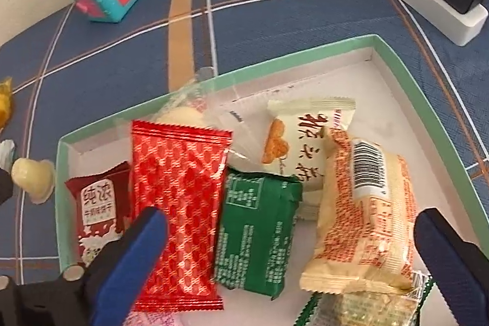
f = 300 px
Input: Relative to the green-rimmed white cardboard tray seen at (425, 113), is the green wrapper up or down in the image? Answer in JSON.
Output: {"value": "down"}
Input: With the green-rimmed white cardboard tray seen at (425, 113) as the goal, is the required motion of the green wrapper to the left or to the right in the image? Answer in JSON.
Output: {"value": "right"}
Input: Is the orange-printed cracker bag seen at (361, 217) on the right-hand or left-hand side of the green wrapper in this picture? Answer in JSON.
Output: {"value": "right"}
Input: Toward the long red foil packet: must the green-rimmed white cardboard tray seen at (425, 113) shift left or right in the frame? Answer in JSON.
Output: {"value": "left"}
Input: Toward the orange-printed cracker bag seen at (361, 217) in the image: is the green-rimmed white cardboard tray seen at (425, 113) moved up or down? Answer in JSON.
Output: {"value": "down"}
